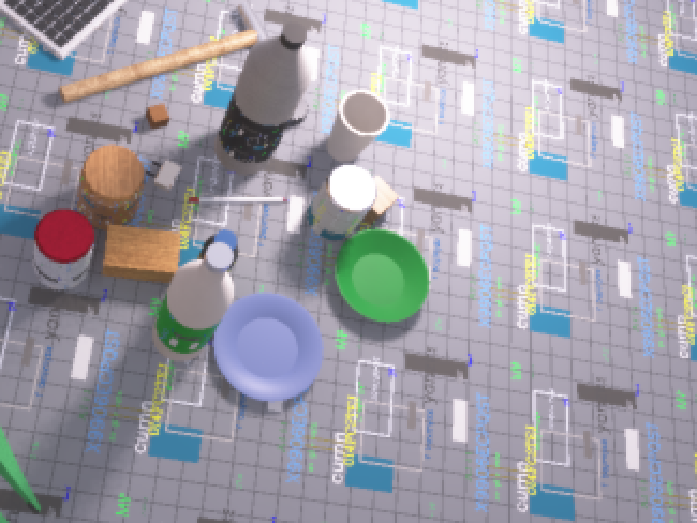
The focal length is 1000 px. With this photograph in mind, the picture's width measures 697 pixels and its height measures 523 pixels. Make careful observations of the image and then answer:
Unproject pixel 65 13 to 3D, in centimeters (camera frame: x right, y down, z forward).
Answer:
(-42.2, -36.9, 144.8)

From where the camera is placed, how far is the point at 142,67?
1445mm

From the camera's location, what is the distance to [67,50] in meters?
1.432

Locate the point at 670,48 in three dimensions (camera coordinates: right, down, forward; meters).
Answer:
(0.561, -0.375, 1.797)

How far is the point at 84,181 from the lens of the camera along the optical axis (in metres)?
1.279

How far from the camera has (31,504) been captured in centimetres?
111.4

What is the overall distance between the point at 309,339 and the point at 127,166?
0.345 m

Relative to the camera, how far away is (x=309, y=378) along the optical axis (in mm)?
1367

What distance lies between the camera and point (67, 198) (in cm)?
136.7

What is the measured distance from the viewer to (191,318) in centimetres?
116.7

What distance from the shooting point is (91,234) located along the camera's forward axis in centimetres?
124.3

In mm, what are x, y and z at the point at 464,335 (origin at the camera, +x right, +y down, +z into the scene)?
(165, 107, 1475)

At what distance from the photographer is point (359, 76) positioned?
158.3 cm
